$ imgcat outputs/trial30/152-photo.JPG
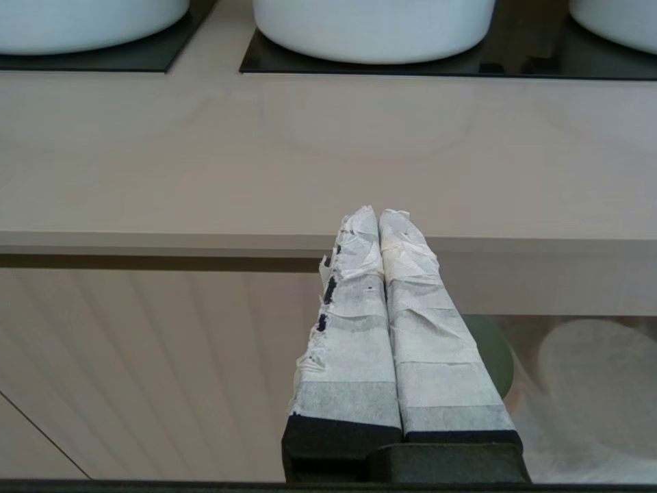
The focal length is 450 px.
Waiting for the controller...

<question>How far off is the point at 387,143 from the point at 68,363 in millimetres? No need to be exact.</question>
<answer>329 mm.</answer>
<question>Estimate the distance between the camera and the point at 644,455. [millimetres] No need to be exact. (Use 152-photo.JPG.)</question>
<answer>595 mm.</answer>
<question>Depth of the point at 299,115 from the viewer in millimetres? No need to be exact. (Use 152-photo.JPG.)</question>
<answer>414 mm.</answer>
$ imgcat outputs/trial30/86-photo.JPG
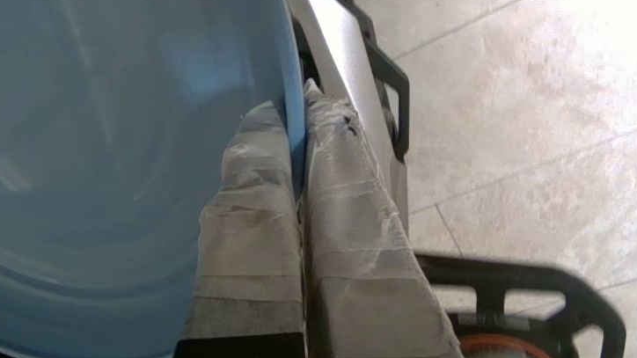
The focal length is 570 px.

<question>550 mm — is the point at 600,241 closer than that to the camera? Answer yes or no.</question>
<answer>No.</answer>
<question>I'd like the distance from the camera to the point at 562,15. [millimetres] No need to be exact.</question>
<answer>1069 mm.</answer>
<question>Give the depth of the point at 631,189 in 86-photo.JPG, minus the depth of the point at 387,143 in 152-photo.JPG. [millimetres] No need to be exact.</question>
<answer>843 mm.</answer>
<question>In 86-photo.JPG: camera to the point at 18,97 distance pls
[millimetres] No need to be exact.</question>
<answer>178 mm.</answer>
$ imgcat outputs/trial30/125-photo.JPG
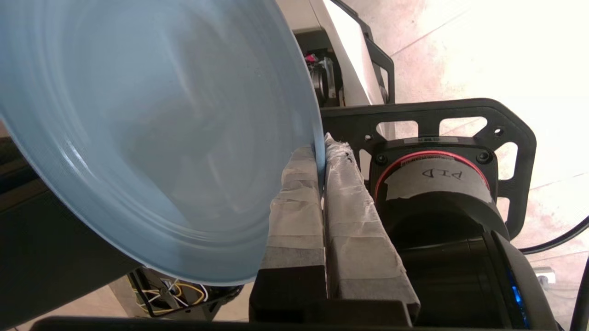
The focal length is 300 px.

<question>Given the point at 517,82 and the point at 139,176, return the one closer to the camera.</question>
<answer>The point at 139,176.</answer>
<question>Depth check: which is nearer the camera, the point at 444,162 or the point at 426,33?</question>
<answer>The point at 444,162.</answer>
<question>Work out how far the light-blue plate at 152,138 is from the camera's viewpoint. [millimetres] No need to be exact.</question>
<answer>195 mm.</answer>
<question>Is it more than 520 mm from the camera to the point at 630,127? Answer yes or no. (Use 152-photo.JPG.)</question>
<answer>No.</answer>
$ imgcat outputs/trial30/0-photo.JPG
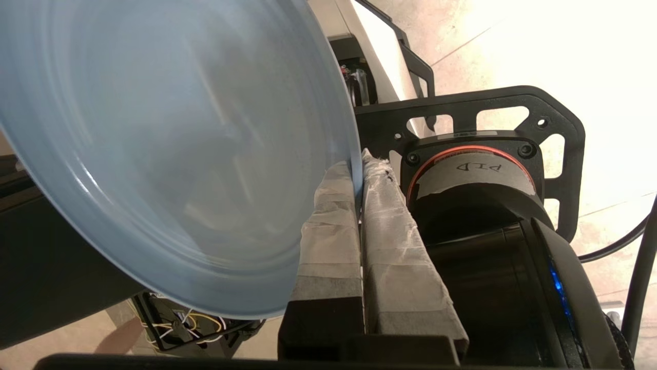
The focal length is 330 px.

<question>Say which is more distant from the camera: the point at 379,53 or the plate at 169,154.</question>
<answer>The point at 379,53.</answer>
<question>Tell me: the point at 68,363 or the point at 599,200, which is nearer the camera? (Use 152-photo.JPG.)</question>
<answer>The point at 599,200.</answer>
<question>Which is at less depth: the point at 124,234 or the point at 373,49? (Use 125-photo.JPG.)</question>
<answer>The point at 124,234.</answer>
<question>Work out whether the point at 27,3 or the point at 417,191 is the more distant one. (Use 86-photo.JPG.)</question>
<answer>The point at 417,191.</answer>
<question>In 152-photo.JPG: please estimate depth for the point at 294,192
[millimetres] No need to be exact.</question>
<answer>331 mm.</answer>
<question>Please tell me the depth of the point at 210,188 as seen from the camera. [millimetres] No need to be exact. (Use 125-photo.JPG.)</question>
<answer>200 mm.</answer>
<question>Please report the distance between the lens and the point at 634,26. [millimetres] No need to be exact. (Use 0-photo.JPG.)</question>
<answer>811 mm.</answer>
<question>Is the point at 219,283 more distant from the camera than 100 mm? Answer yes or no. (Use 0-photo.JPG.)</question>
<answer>Yes.</answer>
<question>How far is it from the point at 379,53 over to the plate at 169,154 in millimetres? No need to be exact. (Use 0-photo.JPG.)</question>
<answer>678 mm.</answer>
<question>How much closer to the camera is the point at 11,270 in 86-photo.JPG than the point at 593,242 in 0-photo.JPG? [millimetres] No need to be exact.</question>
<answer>933 mm.</answer>
